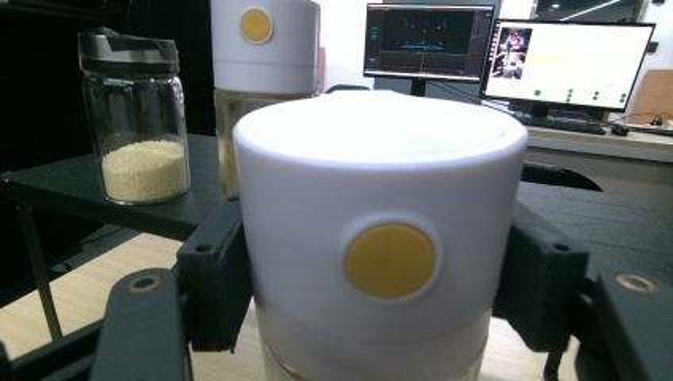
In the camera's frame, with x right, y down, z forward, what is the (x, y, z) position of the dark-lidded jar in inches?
(-4.9, -2.5, 8.2)

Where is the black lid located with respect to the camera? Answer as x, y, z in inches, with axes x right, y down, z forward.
(-5.0, -3.1, 7.8)

